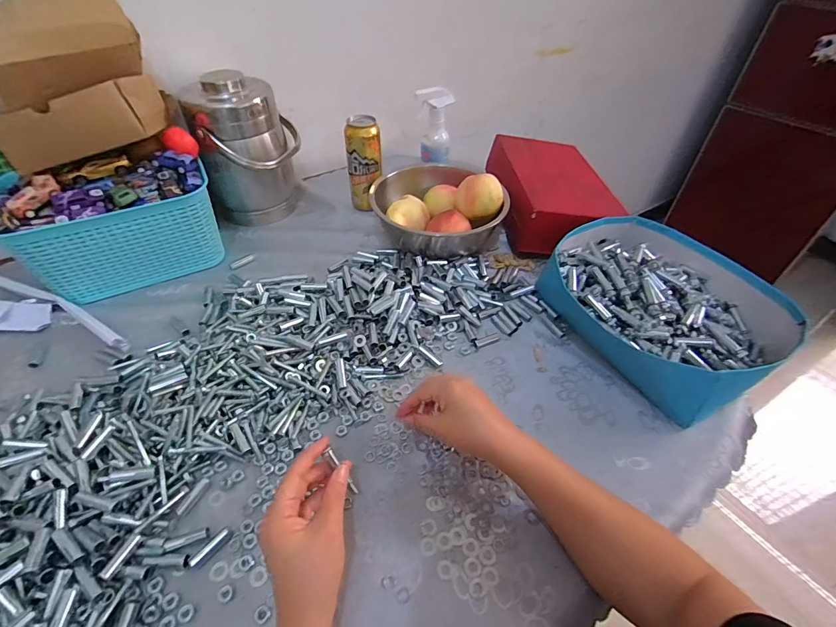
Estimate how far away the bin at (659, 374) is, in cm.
57.3
